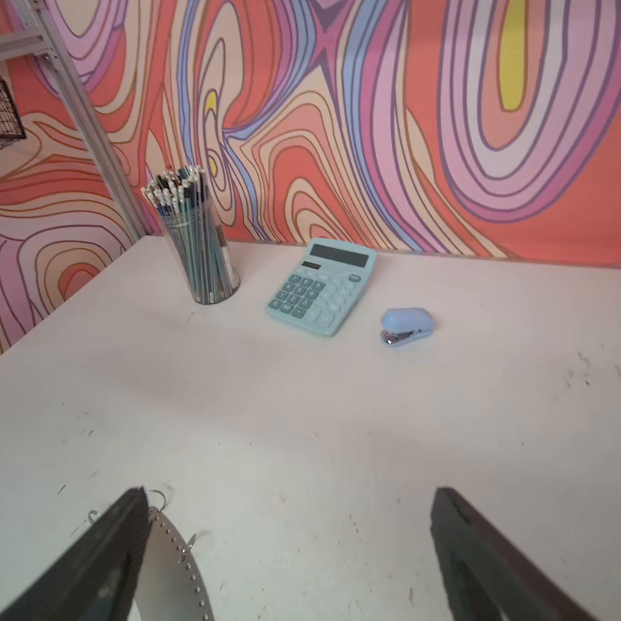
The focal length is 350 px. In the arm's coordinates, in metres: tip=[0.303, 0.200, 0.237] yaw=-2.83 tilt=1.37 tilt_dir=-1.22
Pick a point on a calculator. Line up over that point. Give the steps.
Calculator: at (316, 296)
Going straight down, the gripper lands: below the picture
Offset right in the picture ≈ 0.001 m
Offset up in the picture ≈ 0.358 m
Picture right, in the arm's axes = (cos(yaw), sin(yaw)) = (cos(-2.83), sin(-2.83)) = (-0.952, -0.307)
Picture up, in the arm's axes = (-sin(yaw), cos(yaw)) = (0.307, -0.952)
Move = offset right · picture right + offset up · picture up = 0.001 · (-0.952, -0.307) + 0.358 · (0.307, -0.952) = (0.109, -0.341) m
Target = tip + move = (0.303, 0.200) + (0.109, -0.341) = (0.412, -0.141) m
Distance to move = √(0.109² + (-0.341)²) = 0.358 m
Lined up already (within 0.02 m)? 0.358 ≥ 0.02, so no
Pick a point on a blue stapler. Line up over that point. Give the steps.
Blue stapler: at (410, 324)
Going straight down, the gripper lands: below the picture
Offset right in the picture ≈ 0.109 m
Offset up in the picture ≈ 0.278 m
Picture right, in the arm's axes = (cos(yaw), sin(yaw)) = (cos(-2.83), sin(-2.83)) = (-0.952, -0.307)
Picture up, in the arm's axes = (-sin(yaw), cos(yaw)) = (0.307, -0.952)
Move = offset right · picture right + offset up · picture up = 0.109 · (-0.952, -0.307) + 0.278 · (0.307, -0.952) = (-0.018, -0.298) m
Target = tip + move = (0.303, 0.200) + (-0.018, -0.298) = (0.285, -0.098) m
Distance to move = √((-0.018)² + (-0.298)²) = 0.299 m
Lined up already (within 0.02 m)? 0.299 ≥ 0.02, so no
